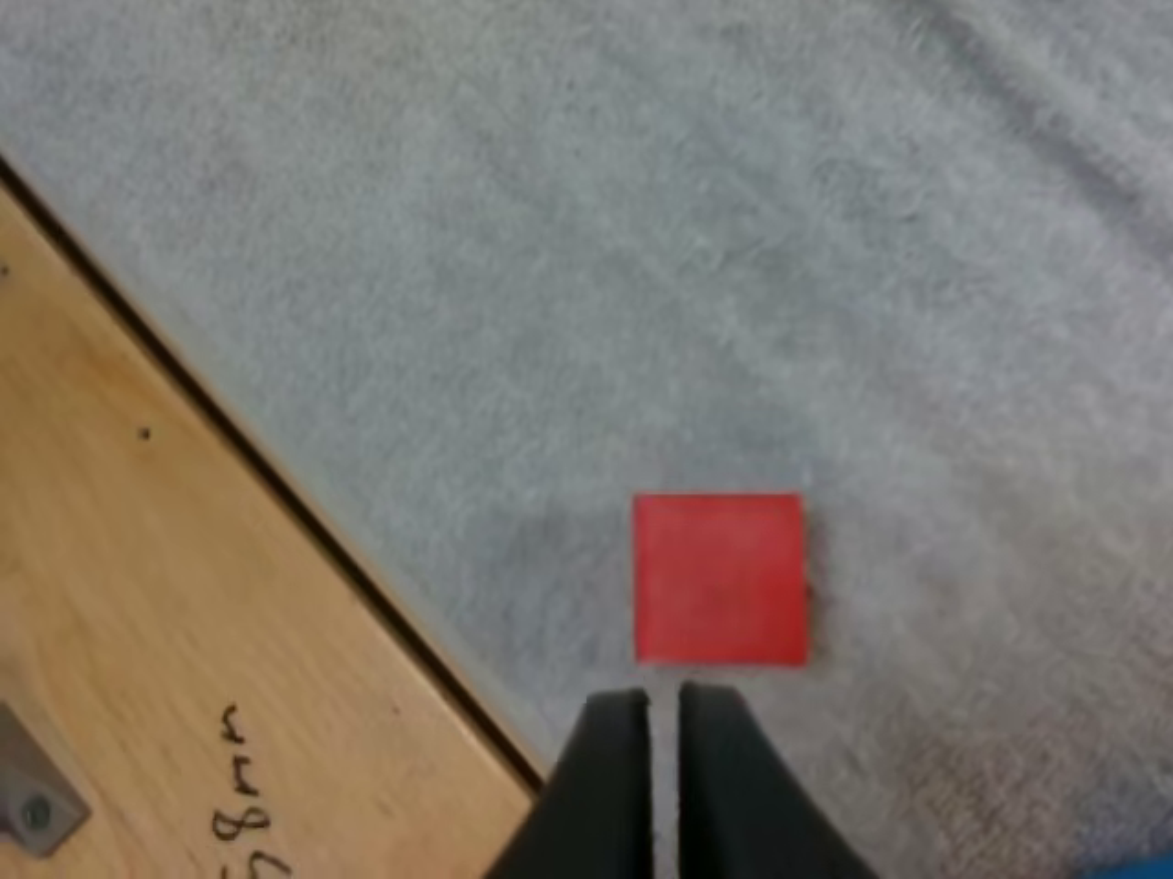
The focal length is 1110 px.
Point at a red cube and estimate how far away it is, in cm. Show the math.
Pixel: (721, 577)
Edge pixels: (633, 579), (807, 579)
Size in pixels = 807 − 633 = 174 px
True size ≈ 3.9 cm
Depth = focal length × true size / size in pixels = 1110 × 3.9 / 174 = 24.9 cm
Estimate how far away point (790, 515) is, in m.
0.249
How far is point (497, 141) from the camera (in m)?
0.307
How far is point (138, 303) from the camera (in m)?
0.320
